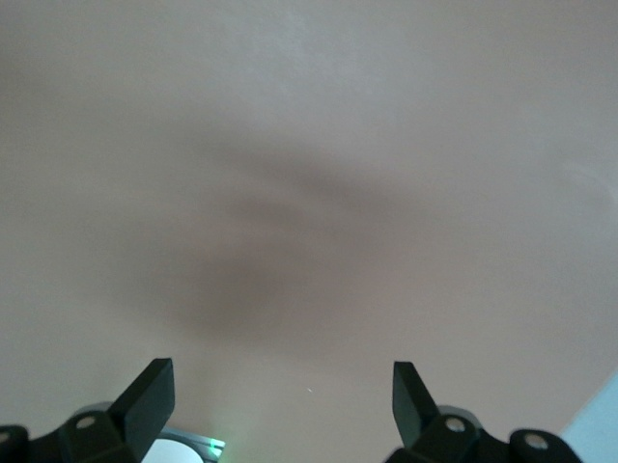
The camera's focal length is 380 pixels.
Can you tell how much farther the camera is from pixel [306, 423] than from pixel [427, 220]? around 11.6 centimeters
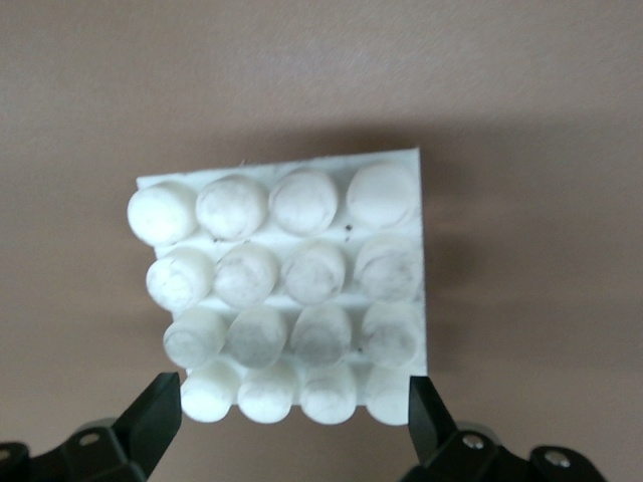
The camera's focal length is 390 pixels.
Can you tell how much farther the camera is from pixel [71, 220] than from pixel [223, 239]? around 3.1 centimeters
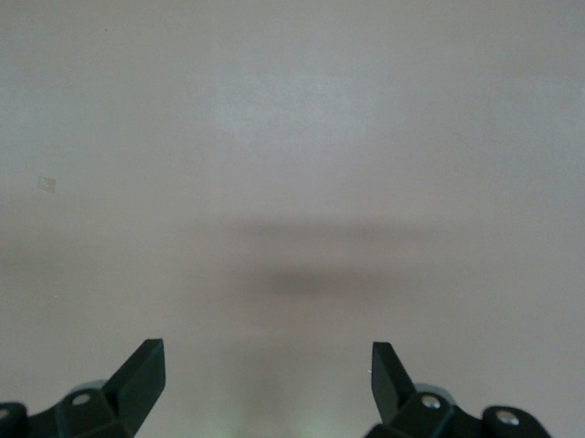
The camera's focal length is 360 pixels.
Can you tell how much farther the camera is from pixel [435, 303] than from pixel [406, 413]? around 47.9 centimeters
